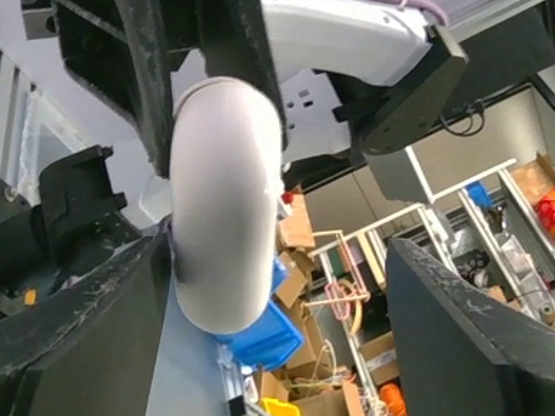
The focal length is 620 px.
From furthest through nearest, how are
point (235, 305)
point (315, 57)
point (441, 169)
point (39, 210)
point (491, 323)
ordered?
1. point (441, 169)
2. point (39, 210)
3. point (315, 57)
4. point (235, 305)
5. point (491, 323)

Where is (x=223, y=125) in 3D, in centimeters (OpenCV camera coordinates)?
(-1.1, -1.7, 12.7)

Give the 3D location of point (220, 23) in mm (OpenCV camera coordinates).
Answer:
(-17, -56, 184)

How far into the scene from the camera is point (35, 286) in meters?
0.55

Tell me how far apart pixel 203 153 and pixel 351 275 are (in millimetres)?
4274

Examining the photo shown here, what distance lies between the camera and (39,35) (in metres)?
0.20

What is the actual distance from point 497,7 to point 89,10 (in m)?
0.79

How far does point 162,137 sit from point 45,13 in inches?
3.14

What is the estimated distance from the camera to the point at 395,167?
3.937 ft

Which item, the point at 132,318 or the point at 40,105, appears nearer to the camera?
the point at 132,318

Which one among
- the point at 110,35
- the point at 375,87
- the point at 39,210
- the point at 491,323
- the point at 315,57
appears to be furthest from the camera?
the point at 39,210

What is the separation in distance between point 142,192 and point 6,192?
0.651 ft

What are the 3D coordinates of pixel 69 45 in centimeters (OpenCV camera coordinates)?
(-6.6, -5.2, 19.2)

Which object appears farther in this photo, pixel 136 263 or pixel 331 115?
pixel 331 115

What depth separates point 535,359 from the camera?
0.08 meters

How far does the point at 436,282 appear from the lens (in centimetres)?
10.9

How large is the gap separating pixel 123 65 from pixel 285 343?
34.25 inches

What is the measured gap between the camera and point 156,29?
0.15 metres

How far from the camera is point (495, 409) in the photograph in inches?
2.75

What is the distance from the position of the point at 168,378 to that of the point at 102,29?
65.1 centimetres

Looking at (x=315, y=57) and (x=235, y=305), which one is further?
(x=315, y=57)

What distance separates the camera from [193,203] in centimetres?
13.1

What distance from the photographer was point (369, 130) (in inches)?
18.69
